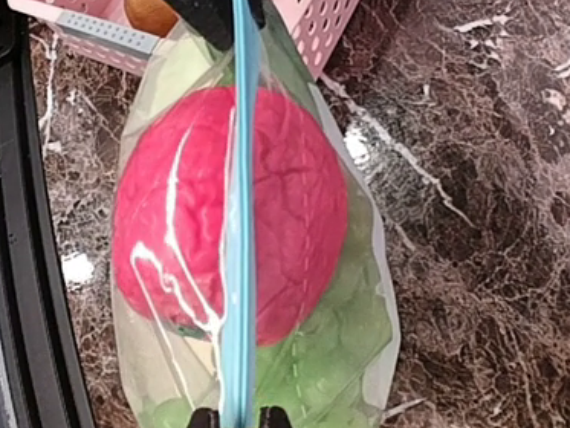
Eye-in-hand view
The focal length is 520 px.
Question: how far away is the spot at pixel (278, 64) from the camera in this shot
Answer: Around 5.3 in

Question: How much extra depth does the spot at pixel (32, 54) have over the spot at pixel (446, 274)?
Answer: Around 4.4 in

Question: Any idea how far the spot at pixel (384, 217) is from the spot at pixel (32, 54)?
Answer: Around 12.3 in

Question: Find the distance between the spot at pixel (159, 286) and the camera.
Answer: Around 4.7 in

